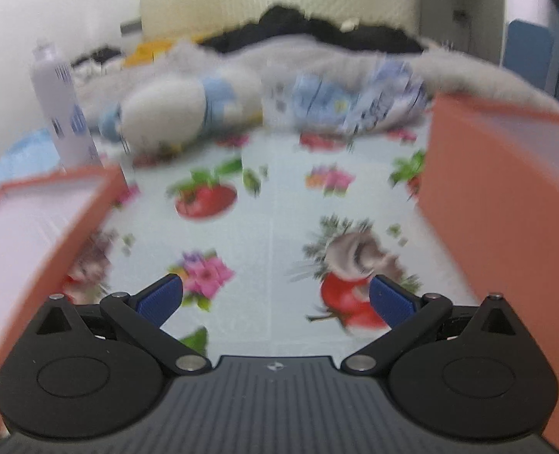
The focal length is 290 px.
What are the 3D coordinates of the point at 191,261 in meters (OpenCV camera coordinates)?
(-0.074, 0.030, 0.236)

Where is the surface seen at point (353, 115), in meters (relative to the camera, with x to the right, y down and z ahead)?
(0.110, -0.165, 0.395)

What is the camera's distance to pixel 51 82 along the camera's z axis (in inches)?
9.63

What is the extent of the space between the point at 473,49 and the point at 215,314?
2.20m

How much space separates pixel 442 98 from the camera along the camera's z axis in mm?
197

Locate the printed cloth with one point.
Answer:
(274,207)

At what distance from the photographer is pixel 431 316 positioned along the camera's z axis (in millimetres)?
80

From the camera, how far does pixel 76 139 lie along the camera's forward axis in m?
0.31

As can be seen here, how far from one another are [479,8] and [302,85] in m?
1.86

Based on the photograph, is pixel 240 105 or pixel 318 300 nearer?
pixel 318 300

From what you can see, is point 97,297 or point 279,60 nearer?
point 97,297

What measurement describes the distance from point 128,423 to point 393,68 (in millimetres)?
501

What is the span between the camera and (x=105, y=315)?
7.9cm

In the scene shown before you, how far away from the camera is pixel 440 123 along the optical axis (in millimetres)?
205

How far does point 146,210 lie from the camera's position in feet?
0.97

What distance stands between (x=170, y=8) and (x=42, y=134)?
1.30 metres

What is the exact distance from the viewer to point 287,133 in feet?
1.36

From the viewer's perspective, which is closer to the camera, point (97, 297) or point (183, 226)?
point (97, 297)
